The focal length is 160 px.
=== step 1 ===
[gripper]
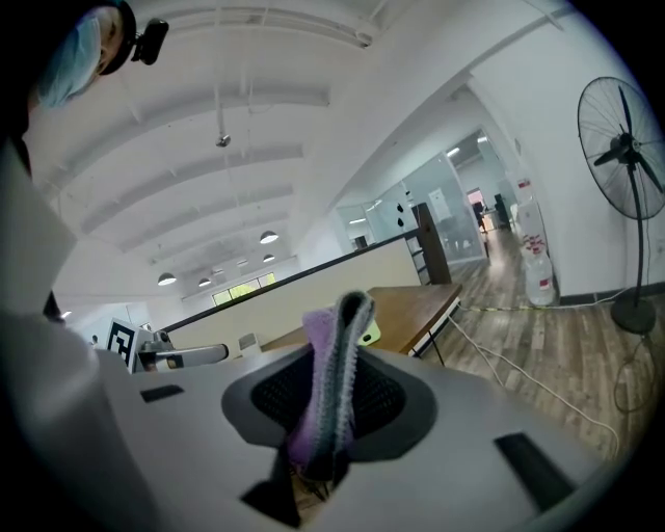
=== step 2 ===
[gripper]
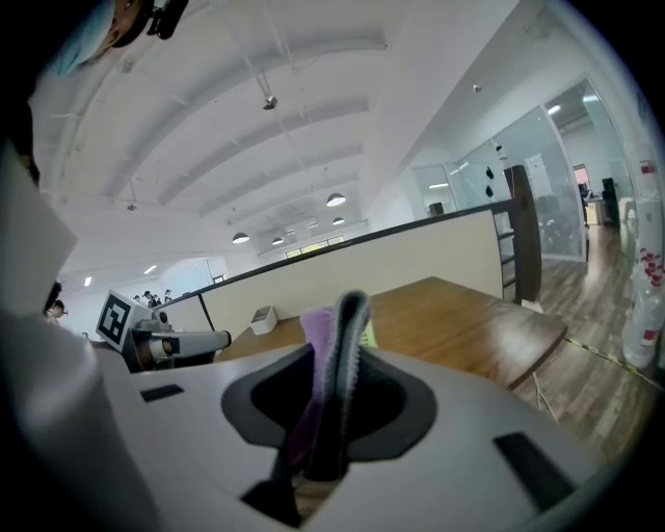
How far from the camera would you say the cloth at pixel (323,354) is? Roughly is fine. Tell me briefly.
Roughly 8 centimetres from the viewpoint.
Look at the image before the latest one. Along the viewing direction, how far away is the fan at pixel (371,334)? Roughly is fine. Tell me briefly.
Roughly 45 centimetres.
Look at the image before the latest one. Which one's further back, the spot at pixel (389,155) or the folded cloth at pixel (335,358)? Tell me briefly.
The spot at pixel (389,155) is the more distant one.
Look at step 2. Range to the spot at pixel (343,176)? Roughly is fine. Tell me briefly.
Depth: 453 centimetres.
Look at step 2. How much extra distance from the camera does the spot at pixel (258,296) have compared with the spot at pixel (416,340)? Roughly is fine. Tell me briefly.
About 42 centimetres further away.
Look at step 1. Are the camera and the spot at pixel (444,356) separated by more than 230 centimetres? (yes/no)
No.
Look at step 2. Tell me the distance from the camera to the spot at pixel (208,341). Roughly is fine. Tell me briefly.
Approximately 15 centimetres.
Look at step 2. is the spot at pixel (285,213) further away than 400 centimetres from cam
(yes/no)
Yes.
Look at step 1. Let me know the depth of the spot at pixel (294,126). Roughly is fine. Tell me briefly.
242 centimetres from the camera.
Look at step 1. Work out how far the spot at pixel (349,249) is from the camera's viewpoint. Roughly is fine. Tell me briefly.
Roughly 397 centimetres from the viewpoint.
